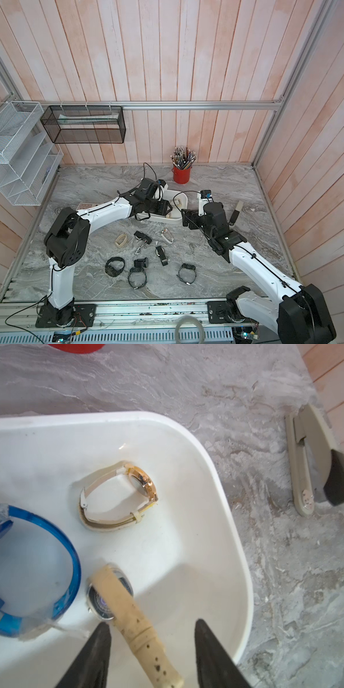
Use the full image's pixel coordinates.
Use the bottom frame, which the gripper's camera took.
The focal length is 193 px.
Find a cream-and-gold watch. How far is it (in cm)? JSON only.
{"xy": [144, 486], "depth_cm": 16.1}
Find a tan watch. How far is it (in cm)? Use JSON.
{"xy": [120, 603], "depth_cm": 12.9}
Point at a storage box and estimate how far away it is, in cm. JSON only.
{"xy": [195, 537], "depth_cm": 16.1}
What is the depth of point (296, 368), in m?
0.344
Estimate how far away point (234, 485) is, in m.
0.236
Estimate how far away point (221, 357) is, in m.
0.264
